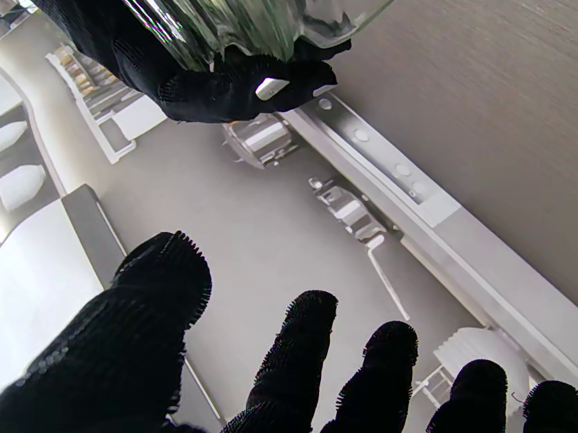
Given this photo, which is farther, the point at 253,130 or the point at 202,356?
the point at 253,130

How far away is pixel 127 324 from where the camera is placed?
6.4cm

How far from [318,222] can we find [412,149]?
0.175 metres

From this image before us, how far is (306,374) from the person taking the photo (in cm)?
11.1

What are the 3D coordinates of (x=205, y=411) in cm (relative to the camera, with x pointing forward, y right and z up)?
(47.9, -10.5, -24.9)

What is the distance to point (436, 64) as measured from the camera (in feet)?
1.127

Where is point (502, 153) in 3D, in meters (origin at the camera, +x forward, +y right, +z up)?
(0.346, 0.206, 0.061)

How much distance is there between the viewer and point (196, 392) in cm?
49.3

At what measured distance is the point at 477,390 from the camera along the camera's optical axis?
4.45 inches

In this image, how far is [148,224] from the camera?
0.646 meters

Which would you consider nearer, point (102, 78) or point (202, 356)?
point (202, 356)

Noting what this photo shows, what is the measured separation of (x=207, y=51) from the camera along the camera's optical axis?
0.164 meters

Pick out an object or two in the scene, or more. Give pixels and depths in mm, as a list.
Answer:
- jar (245, 14): 150 mm

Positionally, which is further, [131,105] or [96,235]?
[131,105]

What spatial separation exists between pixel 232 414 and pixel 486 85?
1.506 ft

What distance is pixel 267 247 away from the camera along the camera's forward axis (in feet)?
1.877

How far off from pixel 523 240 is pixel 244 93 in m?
0.420

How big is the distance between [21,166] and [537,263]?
901mm
